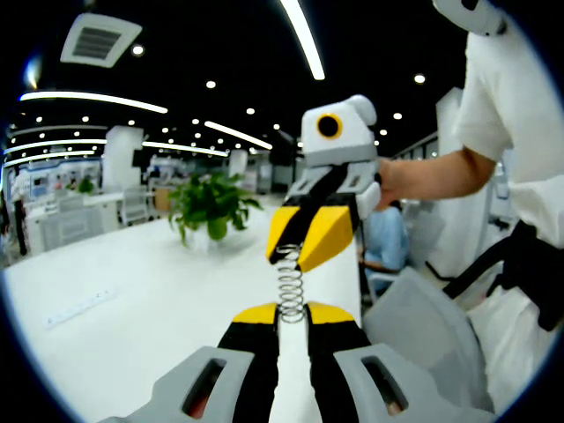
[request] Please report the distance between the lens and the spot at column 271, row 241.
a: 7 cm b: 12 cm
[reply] b
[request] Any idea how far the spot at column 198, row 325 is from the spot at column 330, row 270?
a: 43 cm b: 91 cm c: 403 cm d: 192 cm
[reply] a
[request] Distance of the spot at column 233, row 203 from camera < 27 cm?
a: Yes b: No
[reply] b
